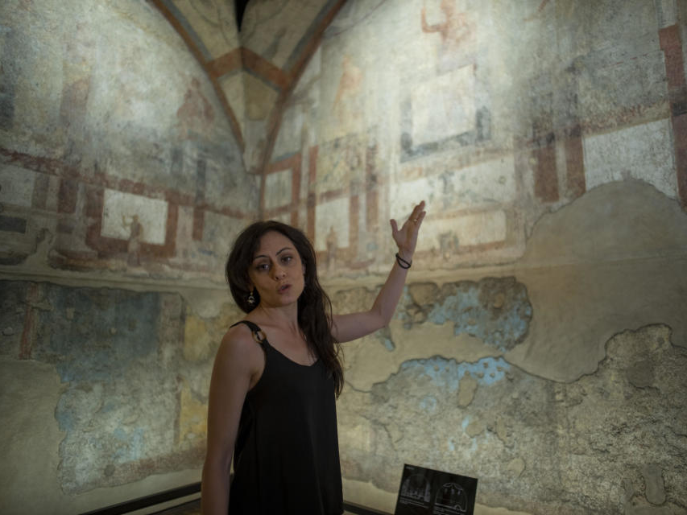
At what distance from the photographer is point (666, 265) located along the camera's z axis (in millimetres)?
2594

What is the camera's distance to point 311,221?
14.6 feet

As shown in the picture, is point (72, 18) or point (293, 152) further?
point (293, 152)

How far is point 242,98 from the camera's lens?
4.95 m

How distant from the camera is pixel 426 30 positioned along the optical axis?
3.88 meters

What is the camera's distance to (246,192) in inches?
194

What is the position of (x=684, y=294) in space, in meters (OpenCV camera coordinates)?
(1.87, 0.21, 2.52)

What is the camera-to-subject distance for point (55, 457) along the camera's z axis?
330 centimetres

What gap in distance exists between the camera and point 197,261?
4384mm

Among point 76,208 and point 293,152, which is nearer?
point 76,208

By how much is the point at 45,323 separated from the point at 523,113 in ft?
12.2

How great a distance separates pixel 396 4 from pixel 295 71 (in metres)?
1.25

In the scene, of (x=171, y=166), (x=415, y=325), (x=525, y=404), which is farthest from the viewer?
(x=171, y=166)

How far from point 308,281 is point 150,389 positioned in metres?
2.73

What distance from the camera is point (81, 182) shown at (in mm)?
3687

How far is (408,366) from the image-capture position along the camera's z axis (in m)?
3.55

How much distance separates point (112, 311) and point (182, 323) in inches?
24.1

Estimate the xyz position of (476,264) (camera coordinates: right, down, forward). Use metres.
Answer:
(0.96, 0.05, 3.34)

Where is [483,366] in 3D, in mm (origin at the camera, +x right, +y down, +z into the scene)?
(964, 749, 3184)

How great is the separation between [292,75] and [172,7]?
4.10ft

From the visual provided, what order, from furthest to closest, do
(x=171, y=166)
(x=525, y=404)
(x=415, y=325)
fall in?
(x=171, y=166) → (x=415, y=325) → (x=525, y=404)

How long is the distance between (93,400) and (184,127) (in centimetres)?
252

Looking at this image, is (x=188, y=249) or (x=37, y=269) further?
(x=188, y=249)
